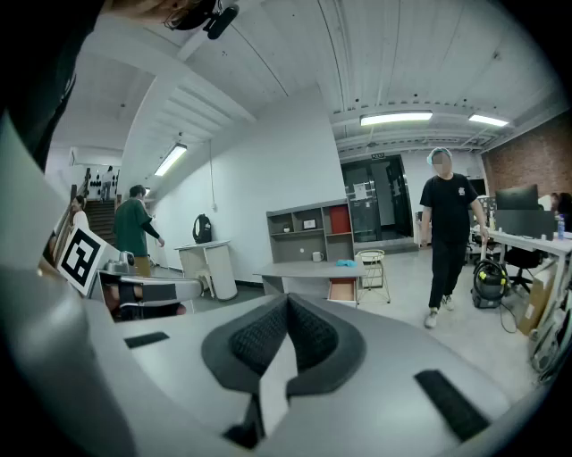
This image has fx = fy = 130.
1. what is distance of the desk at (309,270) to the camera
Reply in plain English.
From the lens, the desk at (309,270) is about 1.188 metres away.
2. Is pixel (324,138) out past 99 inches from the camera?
no
